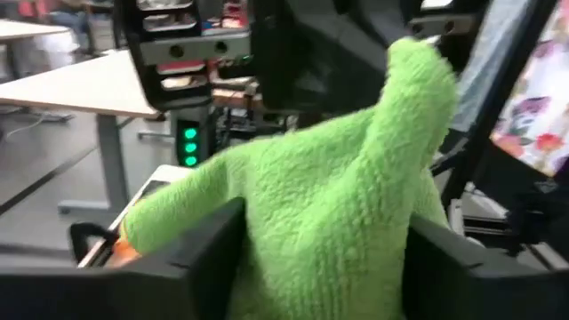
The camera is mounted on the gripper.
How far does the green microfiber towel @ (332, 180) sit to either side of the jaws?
right by 0.1 in
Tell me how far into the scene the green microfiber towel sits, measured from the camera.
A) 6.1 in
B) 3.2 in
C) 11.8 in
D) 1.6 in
B)
